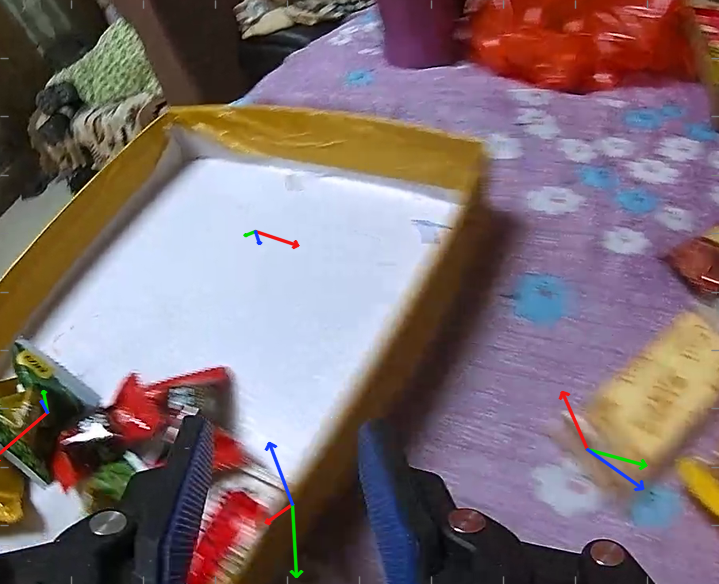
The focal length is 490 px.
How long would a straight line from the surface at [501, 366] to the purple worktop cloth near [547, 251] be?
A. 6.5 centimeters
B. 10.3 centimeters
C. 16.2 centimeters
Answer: A
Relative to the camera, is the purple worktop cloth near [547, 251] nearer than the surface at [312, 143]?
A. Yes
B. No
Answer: A
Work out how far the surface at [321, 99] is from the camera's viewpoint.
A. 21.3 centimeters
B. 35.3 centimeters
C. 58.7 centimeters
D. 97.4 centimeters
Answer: B
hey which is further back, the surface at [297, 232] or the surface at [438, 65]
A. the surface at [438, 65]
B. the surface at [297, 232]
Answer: A
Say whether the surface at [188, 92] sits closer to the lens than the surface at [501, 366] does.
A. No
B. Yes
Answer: A
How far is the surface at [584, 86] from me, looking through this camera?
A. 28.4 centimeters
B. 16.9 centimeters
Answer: A
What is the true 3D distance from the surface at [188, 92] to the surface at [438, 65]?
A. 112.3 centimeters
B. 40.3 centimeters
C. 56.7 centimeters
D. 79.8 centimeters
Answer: A
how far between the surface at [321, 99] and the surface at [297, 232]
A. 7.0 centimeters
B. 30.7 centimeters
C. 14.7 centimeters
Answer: C
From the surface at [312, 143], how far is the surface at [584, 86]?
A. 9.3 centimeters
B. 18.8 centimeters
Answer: B
